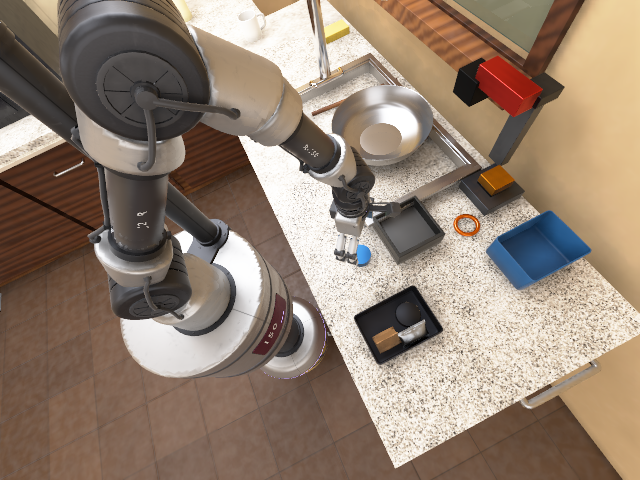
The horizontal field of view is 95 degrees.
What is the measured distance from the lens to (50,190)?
1.702 metres

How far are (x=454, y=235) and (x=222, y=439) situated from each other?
5.062 ft

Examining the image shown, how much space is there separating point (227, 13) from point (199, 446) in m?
2.263

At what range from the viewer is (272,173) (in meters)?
1.043

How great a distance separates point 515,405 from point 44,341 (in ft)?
9.190

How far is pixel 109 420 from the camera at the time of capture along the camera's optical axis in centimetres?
166.7

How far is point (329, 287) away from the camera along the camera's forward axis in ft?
2.749

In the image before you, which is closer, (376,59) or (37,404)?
(376,59)

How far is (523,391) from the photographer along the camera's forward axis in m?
0.663

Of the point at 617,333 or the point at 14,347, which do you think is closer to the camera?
the point at 617,333

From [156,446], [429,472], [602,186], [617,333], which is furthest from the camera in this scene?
[156,446]

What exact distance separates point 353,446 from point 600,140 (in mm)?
1517

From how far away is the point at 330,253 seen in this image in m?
0.880

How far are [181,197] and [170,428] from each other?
1610 millimetres

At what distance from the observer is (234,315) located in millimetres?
616

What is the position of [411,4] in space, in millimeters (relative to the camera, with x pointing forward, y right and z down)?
(949, 295, -761)

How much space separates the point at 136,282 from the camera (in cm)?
41.4

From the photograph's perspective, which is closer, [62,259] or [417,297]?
[417,297]

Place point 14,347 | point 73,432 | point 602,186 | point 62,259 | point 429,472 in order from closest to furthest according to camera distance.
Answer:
1. point 602,186
2. point 429,472
3. point 73,432
4. point 14,347
5. point 62,259

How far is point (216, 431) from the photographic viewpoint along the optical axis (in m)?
1.551

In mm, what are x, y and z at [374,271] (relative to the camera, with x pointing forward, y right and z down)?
(835, 155, 89)

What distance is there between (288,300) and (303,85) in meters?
0.831

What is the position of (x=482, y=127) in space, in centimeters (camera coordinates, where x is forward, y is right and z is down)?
(101.4, 56.0, -38.8)
